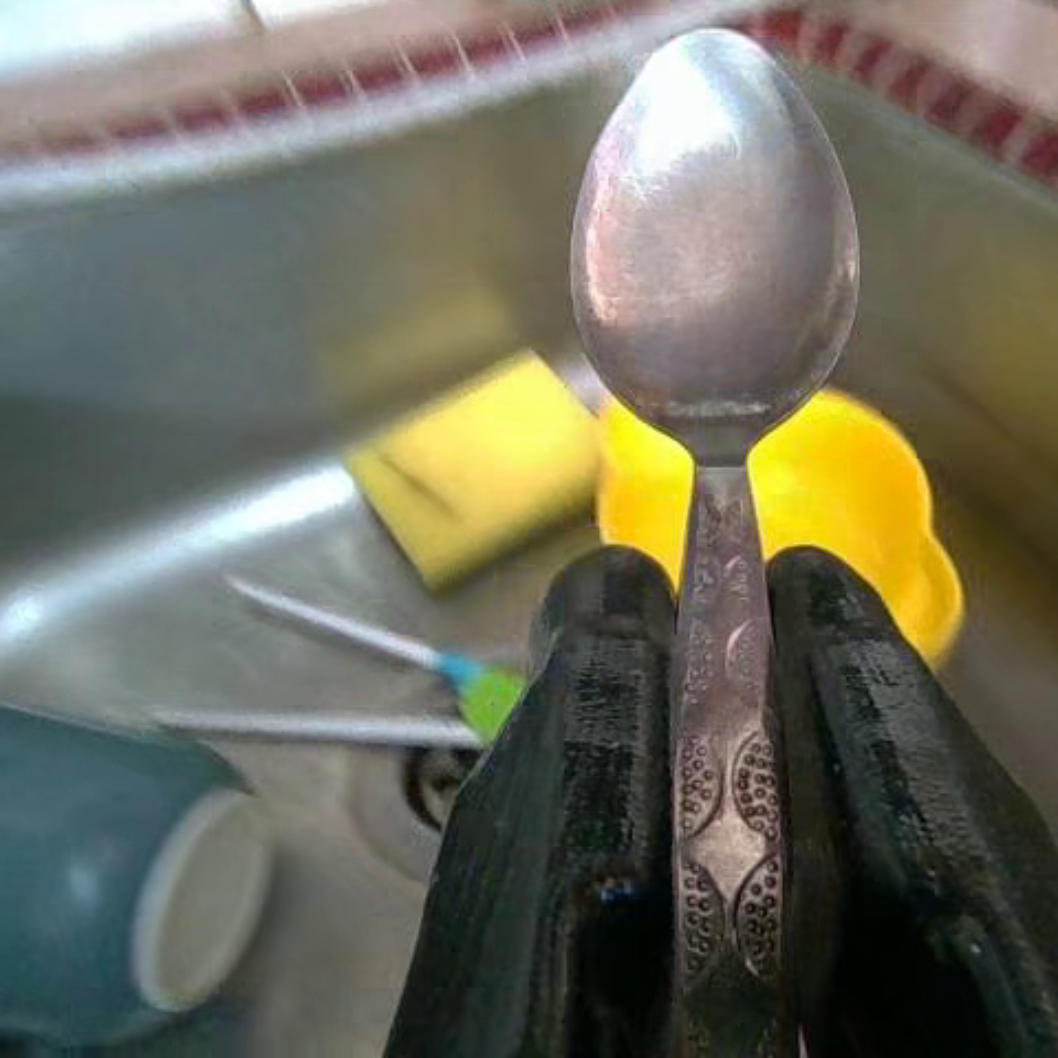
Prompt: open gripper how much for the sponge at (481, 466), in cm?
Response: Roughly 8.9 cm

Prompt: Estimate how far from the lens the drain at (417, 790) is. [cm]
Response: Roughly 29.2 cm

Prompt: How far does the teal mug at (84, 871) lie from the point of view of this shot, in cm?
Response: Roughly 20.8 cm

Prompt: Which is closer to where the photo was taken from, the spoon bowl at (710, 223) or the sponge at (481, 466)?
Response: The spoon bowl

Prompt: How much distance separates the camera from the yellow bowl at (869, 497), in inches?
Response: Roughly 11.3 in

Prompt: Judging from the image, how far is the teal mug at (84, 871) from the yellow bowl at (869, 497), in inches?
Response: Roughly 9.4 in

